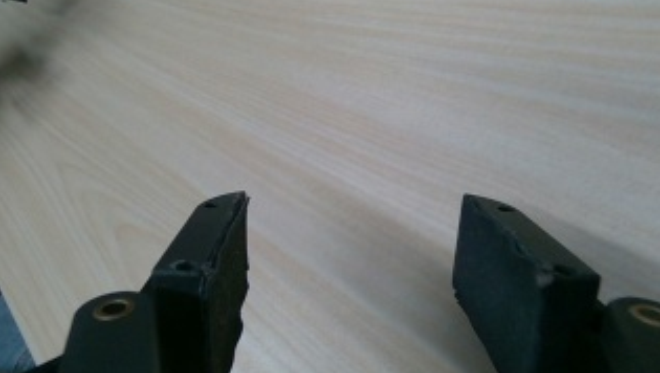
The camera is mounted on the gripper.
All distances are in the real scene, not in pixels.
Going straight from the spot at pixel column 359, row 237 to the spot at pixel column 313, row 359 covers 41 mm.
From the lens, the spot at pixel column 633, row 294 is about 111 mm away.
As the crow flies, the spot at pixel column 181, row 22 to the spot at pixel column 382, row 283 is 205 mm.
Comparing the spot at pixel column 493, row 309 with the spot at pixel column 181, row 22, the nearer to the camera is the spot at pixel column 493, row 309.
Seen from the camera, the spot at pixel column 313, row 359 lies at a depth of 139 mm.
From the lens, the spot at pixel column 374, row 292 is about 140 mm away.
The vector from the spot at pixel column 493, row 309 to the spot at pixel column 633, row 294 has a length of 50 mm.
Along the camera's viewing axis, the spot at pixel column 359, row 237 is 150 mm out.
